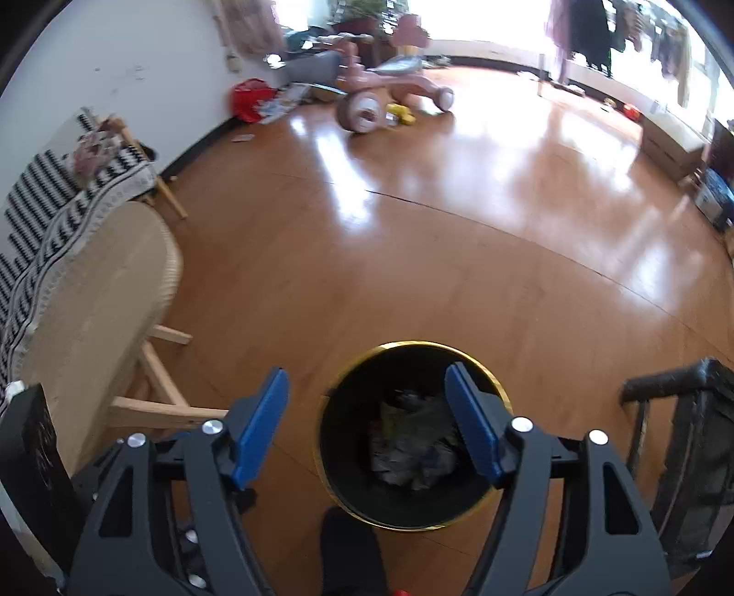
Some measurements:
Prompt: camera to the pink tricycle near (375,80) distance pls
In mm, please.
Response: 1008mm

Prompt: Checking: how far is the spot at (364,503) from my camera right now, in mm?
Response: 306mm

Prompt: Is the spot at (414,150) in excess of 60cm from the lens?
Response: Yes

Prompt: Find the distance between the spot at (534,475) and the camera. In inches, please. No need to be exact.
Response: 2in

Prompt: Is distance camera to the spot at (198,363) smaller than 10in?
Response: No

